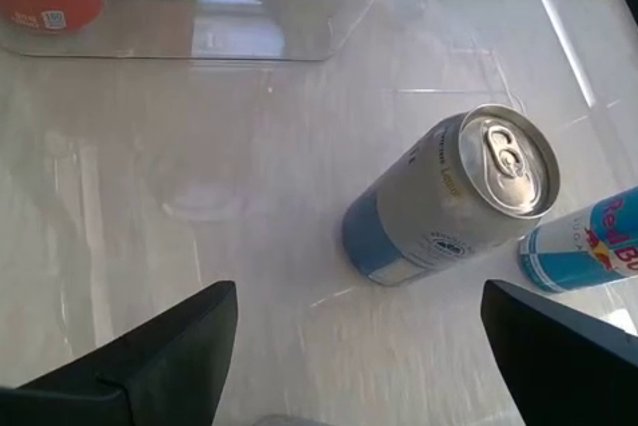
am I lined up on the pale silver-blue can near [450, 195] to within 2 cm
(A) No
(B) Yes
A
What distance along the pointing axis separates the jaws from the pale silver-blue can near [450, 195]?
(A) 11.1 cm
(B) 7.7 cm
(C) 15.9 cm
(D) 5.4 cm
B
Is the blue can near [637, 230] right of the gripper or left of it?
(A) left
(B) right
B
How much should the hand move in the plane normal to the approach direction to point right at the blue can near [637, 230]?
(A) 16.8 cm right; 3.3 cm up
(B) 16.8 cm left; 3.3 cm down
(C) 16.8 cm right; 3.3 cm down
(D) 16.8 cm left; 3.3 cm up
C
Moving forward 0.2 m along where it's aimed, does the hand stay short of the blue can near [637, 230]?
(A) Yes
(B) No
B
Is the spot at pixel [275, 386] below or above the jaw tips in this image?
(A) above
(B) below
B
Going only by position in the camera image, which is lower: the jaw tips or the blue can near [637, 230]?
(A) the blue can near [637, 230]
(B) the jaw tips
B
